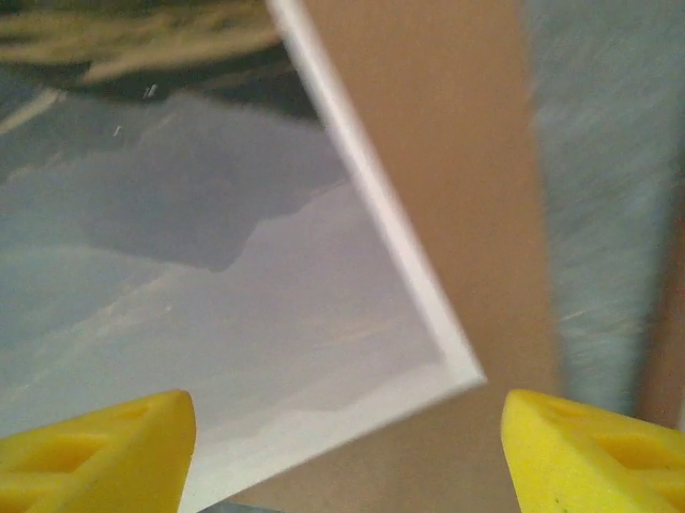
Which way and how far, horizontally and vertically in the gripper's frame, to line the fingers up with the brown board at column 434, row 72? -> Go 0.047 m right and 0.062 m up.
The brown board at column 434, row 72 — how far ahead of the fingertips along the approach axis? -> Roughly 0.179 m ahead of the tips.
